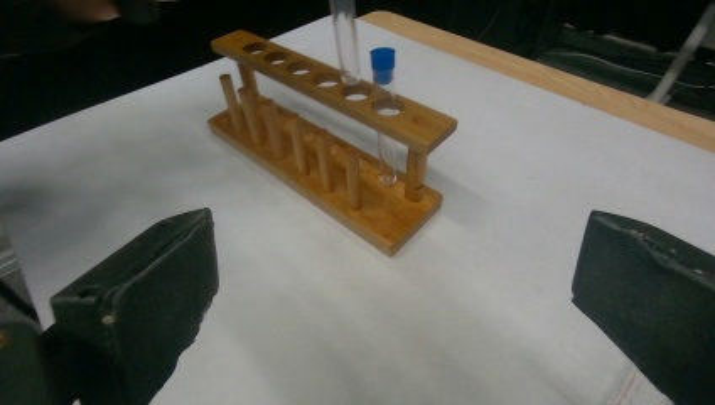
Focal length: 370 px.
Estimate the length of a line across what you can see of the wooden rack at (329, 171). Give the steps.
Actual size ≈ 20.8 cm
Opposite edges: (227, 103), (441, 195)
Size in the image = √((441 - 227)² + (195 - 103)²) = 233 px
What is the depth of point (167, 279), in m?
0.066
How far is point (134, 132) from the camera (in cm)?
38.9
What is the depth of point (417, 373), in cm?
21.5
